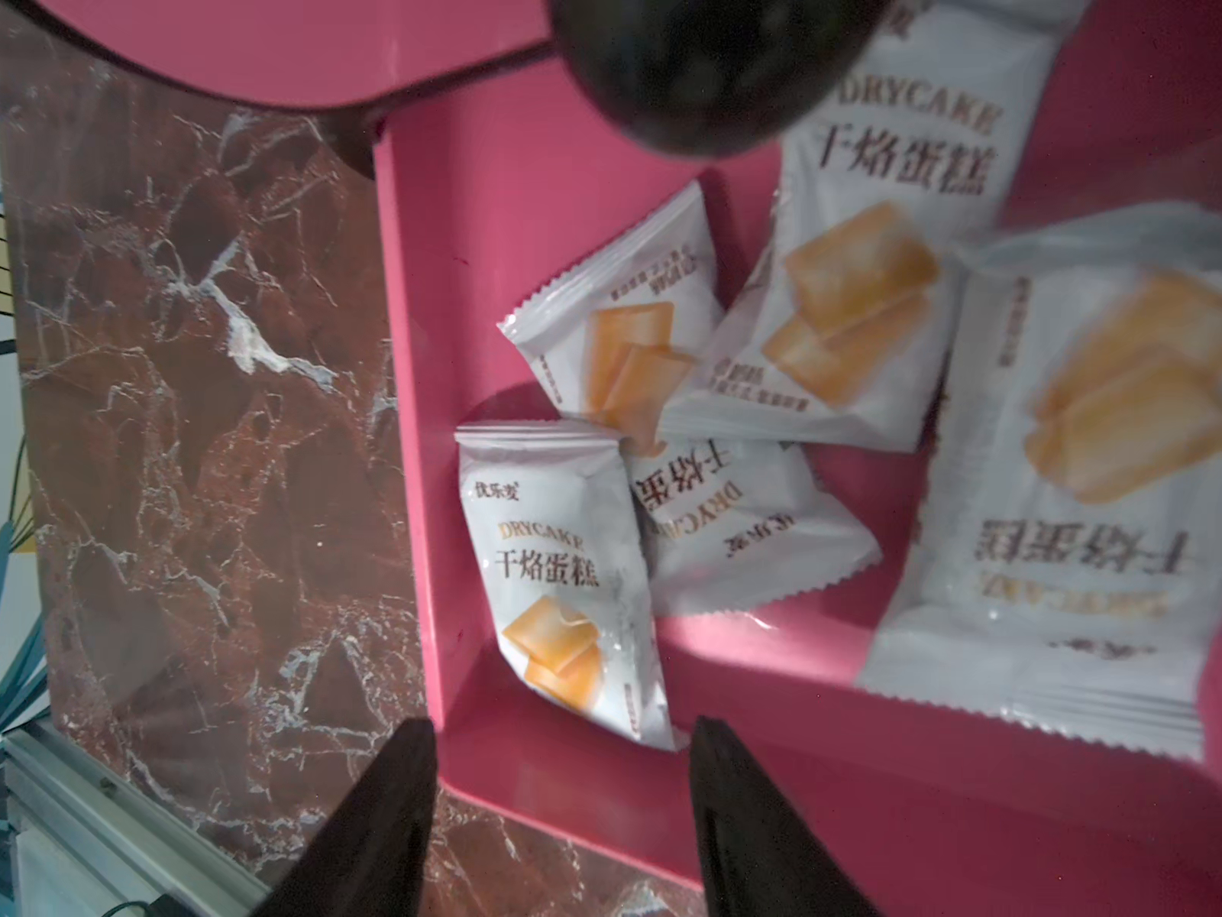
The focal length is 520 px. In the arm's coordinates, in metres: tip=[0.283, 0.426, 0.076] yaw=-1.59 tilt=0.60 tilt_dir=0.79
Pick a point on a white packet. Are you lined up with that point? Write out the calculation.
White packet: pixel (1124, 390)
Spot straight below the gripper: (623, 669)
Error right in the image ≈ 0.081 m
Error up in the image ≈ 0.061 m
Image right, in the arm's axes = (cos(yaw), sin(yaw)) = (cos(-1.59), sin(-1.59)) = (-0.019, -1.000)
Image up, in the arm's axes = (-sin(yaw), cos(yaw)) = (1.000, -0.019)
Move = error right * image right + error up * image up = 0.081 * (-0.019, -1.000) + 0.061 * (1.000, -0.019) = (0.059, -0.082) m
Target = tip + move = (0.283, 0.426) + (0.059, -0.082) = (0.342, 0.344) m
Length of the move = sqrt(0.059^2 + (-0.082)^2) = 0.101 m
Lined up (within 0.02 m)? 0.101 >= 0.02, so no
